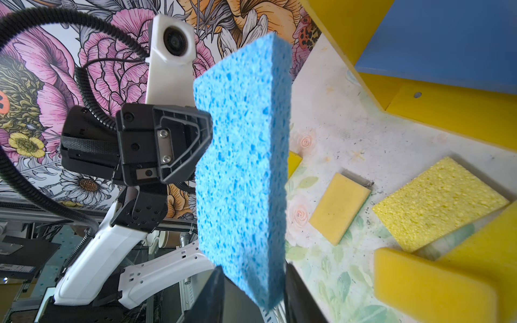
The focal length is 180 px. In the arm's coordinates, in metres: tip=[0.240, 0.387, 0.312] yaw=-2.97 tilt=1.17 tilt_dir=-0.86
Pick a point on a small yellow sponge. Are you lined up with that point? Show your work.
Small yellow sponge: pixel (446, 199)
Spot straight below the gripper: (255, 274)
Gap right in the image ≈ 0.071 m
Gap up in the image ≈ 0.076 m
Image right, in the arm's axes = (cos(yaw), sin(yaw)) = (cos(-2.97), sin(-2.97)) = (-0.985, -0.171)
Image up, in the arm's axes = (-sin(yaw), cos(yaw)) = (0.171, -0.985)
Move = gap right × image right + gap up × image up = 0.071 × (-0.985, -0.171) + 0.076 × (0.171, -0.985) = (-0.057, -0.087) m
Goal = tip + move = (0.240, 0.387) + (-0.057, -0.087) = (0.183, 0.300) m
Length of the move = √((-0.057)² + (-0.087)²) = 0.104 m
Lined up (within 0.02 m)? 0.104 ≥ 0.02, so no
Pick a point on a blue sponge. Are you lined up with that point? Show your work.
Blue sponge: pixel (243, 90)
Spot straight below the gripper: (255, 274)
Gap right in the image ≈ 0.031 m (measured in the arm's xy plane; from this camera angle, the point appears left of the landing spot)
Gap up in the image ≈ 0.077 m
Image right, in the arm's axes = (cos(yaw), sin(yaw)) = (cos(-2.97), sin(-2.97)) = (-0.985, -0.171)
Image up, in the arm's axes = (-sin(yaw), cos(yaw)) = (0.171, -0.985)
Move = gap right × image right + gap up × image up = 0.031 × (-0.985, -0.171) + 0.077 × (0.171, -0.985) = (-0.017, -0.081) m
Goal = tip + move = (0.240, 0.387) + (-0.017, -0.081) = (0.223, 0.306) m
Length of the move = √((-0.017)² + (-0.081)²) = 0.083 m
Lined up (within 0.02 m)? 0.083 ≥ 0.02, so no
